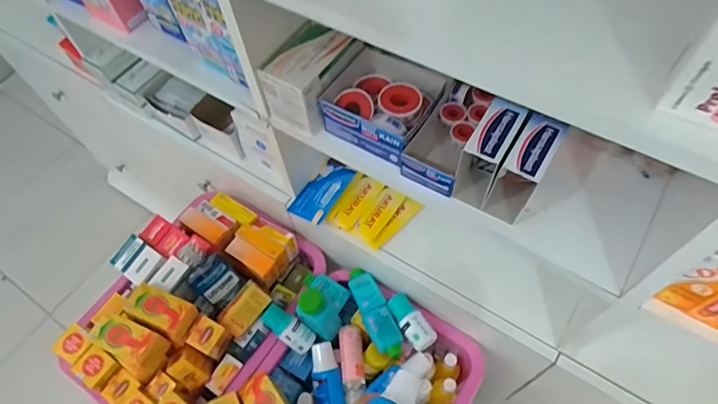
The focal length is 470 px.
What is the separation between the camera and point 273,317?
2.647 ft

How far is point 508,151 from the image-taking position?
0.475 meters

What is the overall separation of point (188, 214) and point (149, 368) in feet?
0.958

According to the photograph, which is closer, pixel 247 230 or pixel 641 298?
pixel 641 298

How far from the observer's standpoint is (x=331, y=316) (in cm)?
79.9

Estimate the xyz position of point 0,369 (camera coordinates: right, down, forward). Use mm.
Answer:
(-1036, 484, 1359)

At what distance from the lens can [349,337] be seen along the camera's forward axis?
77.6 cm

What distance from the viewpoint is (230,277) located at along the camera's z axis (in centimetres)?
79.9

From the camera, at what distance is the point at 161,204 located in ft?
4.989

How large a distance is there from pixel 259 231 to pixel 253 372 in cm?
24.5

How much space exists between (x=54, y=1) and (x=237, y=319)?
63.1 cm

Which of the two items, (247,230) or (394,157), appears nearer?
(394,157)

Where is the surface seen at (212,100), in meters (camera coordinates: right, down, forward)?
(-0.280, -0.194, 0.898)

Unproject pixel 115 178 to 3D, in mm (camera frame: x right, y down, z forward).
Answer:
(-807, -77, 1557)

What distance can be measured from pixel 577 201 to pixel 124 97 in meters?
0.828

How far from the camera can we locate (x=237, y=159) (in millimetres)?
904

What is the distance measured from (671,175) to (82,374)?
33.74 inches

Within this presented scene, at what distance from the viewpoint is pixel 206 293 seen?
78.3cm

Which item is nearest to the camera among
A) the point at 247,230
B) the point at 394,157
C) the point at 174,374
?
the point at 394,157

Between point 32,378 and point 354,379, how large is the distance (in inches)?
47.19

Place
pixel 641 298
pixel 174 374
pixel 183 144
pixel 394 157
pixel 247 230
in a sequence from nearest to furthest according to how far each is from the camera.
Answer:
1. pixel 641 298
2. pixel 394 157
3. pixel 174 374
4. pixel 247 230
5. pixel 183 144

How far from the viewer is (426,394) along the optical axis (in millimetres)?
762

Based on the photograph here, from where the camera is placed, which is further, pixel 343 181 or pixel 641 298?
pixel 343 181
